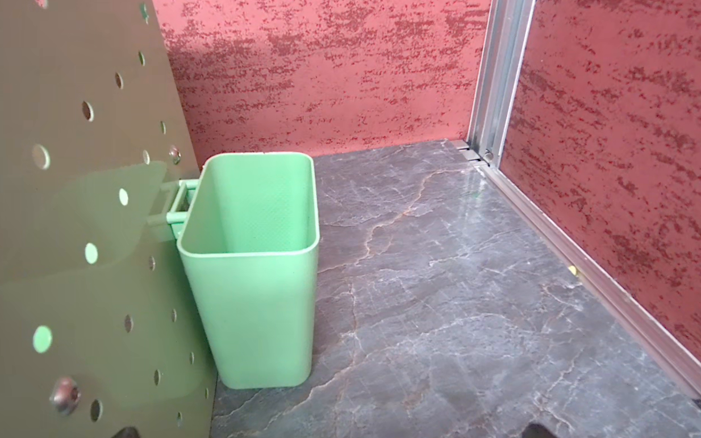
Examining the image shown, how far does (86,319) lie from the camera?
0.328 ft

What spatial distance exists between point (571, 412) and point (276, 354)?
16.5 cm

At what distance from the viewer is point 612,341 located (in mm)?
253

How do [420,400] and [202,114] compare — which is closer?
[420,400]

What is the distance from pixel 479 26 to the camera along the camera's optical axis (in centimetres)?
45.6

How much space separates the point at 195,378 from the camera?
18.4 centimetres

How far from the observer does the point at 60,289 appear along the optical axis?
0.091m

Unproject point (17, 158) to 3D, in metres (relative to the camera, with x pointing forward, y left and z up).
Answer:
(0.083, 0.077, 0.013)

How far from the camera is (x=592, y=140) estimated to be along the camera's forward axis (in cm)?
37.4

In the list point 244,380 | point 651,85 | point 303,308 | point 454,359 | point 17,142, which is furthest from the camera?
point 651,85

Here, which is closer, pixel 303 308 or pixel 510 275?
pixel 303 308

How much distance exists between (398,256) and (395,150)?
0.180 meters

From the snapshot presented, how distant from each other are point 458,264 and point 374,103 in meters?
0.241

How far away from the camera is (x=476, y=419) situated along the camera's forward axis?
0.211m

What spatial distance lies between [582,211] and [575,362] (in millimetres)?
200

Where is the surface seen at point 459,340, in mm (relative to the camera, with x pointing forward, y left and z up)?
(251, -70, -75)

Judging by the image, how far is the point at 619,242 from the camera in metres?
0.358

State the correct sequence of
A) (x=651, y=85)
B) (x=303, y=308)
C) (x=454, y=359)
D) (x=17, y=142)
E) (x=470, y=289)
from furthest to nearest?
(x=651, y=85) > (x=470, y=289) > (x=454, y=359) > (x=303, y=308) > (x=17, y=142)

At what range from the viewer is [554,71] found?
411 mm

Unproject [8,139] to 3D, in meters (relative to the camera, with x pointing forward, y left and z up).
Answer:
(0.081, 0.077, 0.016)

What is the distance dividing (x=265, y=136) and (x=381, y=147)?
5.53 inches

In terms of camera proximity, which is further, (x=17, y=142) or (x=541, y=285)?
(x=541, y=285)

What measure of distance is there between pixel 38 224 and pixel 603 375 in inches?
11.07
